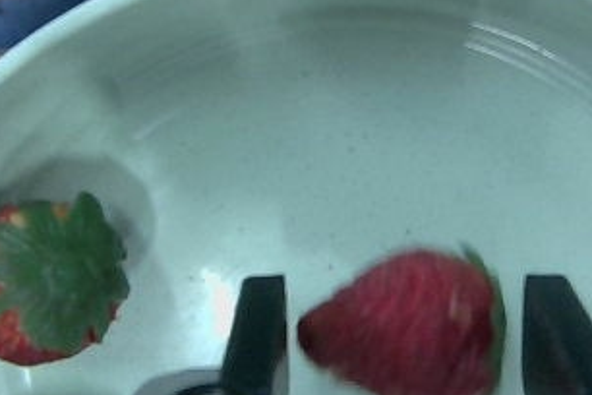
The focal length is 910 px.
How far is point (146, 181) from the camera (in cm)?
17.5
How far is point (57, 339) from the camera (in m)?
0.155
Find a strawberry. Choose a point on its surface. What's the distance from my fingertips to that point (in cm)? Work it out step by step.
Where the fingertips would meet: pixel (409, 325), depth ≈ 15.9 cm
Strawberry: pixel (33, 272), depth ≈ 15.4 cm
Ahead = object depth - fingertip depth = 15.4 - 15.9 = -0.5 cm
Right of the fingertips ≈ -6.4 cm
Down from the fingertips ≈ -1.0 cm
Straight-line distance = √(ahead² + right² + down²) = √((-0.5)² + (-6.4)² + (-1.0)²) = 6.5 cm
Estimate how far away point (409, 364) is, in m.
0.147
